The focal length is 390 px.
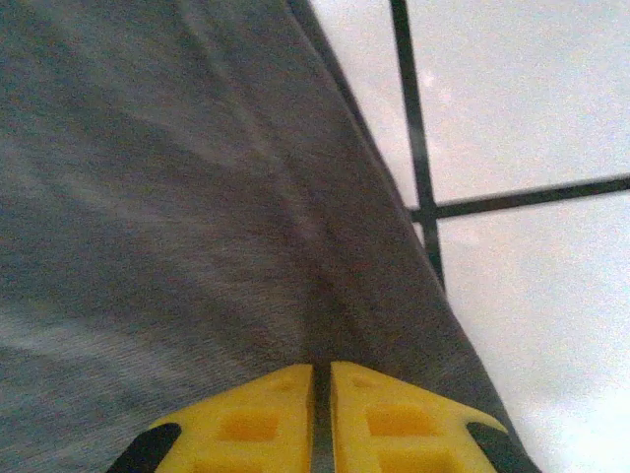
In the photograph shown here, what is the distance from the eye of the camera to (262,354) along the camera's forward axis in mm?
92

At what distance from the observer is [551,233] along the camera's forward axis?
0.095 m

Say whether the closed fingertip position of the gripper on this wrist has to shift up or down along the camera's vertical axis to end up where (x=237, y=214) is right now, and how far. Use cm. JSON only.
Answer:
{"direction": "up", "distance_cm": 4.1}

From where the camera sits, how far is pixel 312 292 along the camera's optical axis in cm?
9.2

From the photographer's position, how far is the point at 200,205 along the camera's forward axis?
9.3cm

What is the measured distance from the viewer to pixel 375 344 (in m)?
0.092

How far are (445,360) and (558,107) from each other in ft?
0.218

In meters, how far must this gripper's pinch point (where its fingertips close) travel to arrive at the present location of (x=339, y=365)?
0.009

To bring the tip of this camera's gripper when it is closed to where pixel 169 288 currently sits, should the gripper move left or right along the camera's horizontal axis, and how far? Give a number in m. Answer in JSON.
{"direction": "left", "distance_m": 0.037}

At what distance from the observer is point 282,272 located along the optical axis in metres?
0.093

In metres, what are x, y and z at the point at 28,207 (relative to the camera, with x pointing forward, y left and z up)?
(0.093, 0.069, 0.008)

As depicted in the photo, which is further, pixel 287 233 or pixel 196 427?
pixel 287 233

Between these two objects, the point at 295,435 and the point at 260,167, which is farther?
the point at 260,167

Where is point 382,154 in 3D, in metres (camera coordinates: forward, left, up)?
(0.094, -0.016, 0.021)

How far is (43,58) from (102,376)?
3.05 inches

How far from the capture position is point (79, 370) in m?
0.094

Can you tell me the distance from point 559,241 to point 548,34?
1.95 inches

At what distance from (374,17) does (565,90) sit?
1.93 inches

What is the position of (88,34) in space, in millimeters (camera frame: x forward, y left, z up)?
(91, 54, 49)

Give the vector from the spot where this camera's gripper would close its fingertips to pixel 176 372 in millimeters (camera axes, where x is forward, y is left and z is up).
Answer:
(0, 35, 3)

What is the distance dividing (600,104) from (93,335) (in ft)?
0.442

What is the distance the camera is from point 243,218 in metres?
0.093

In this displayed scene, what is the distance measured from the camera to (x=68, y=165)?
0.304 feet

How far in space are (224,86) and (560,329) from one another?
0.332 feet

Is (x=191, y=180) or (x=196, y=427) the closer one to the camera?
(x=196, y=427)
